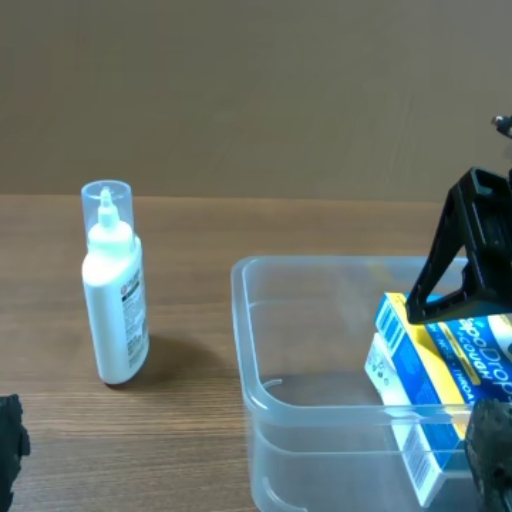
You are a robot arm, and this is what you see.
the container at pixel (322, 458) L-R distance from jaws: 1.4 inches to the right
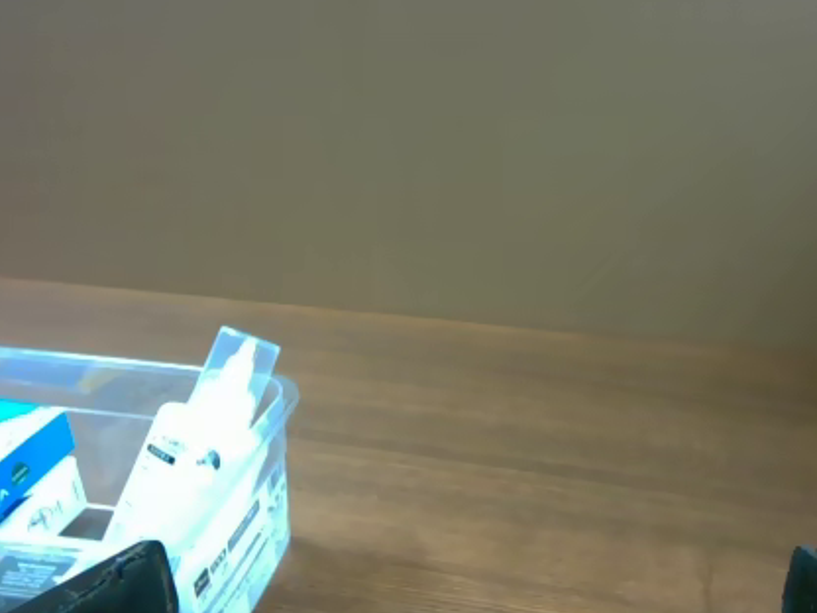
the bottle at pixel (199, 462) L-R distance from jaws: 5.4 inches to the left
